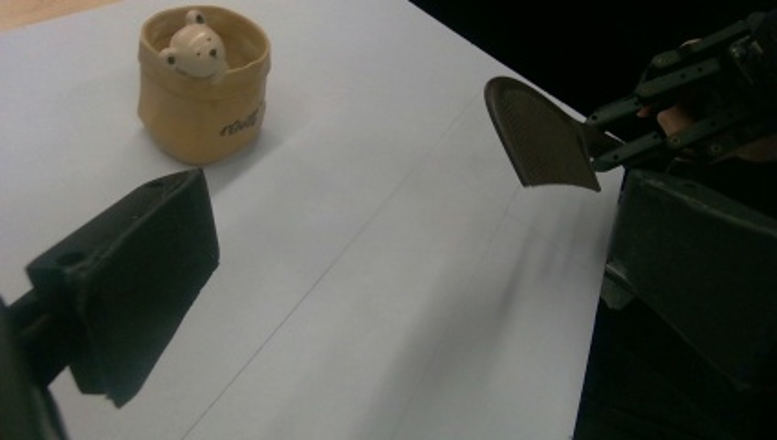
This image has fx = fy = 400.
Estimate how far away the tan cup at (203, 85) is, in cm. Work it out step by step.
Physical size ≈ 7.7 cm
Edges: (140, 85), (264, 85)
Size in the image = 264 - 140 = 124 px
Distance from the camera = focal length * physical size / size in the image = 400 * 7.7 / 124 = 24.8 cm
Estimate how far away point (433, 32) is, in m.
0.518
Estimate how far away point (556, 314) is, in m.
0.325
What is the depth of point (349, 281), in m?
0.277
